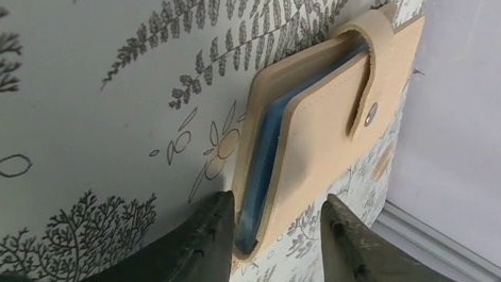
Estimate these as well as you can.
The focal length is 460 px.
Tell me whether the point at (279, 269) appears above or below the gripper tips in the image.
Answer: below
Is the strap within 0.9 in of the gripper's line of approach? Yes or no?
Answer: no
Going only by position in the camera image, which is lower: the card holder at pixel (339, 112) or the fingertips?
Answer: the fingertips
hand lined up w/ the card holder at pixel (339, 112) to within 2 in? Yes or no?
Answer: yes
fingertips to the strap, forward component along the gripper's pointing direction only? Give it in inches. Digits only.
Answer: 1.9
